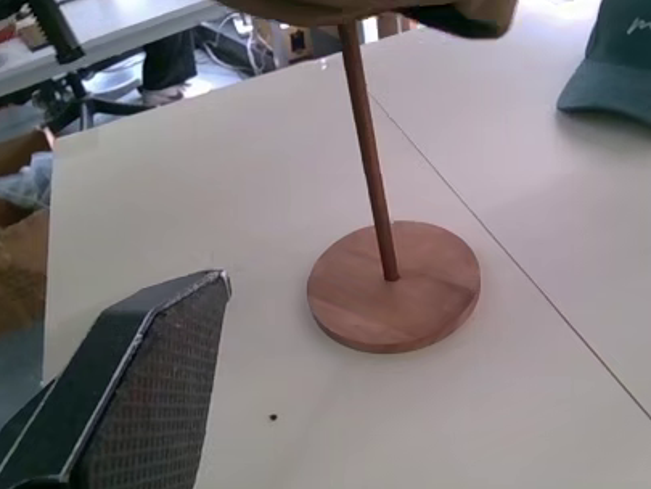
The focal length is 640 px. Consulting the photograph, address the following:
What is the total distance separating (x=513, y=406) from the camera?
1.336 ft

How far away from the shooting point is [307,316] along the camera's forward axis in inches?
19.95

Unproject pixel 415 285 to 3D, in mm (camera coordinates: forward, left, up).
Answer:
(494, -71, -32)

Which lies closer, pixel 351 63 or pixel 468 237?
pixel 351 63

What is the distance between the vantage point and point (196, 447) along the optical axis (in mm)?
87

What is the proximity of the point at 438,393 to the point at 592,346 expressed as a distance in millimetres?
113

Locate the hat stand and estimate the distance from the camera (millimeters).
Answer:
(393,288), 496 millimeters

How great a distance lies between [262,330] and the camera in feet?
1.650

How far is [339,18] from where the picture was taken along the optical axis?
0.293 metres

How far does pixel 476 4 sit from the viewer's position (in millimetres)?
315

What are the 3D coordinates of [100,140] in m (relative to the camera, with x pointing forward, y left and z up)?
(0.823, 0.286, 0.132)

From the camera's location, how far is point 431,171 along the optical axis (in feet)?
2.046

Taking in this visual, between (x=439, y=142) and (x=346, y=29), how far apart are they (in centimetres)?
34.2

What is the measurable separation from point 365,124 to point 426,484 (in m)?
0.220

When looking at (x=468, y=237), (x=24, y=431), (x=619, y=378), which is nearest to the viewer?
(x=24, y=431)

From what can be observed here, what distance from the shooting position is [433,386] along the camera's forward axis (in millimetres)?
431

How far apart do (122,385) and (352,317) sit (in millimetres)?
421

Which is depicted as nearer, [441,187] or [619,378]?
[619,378]
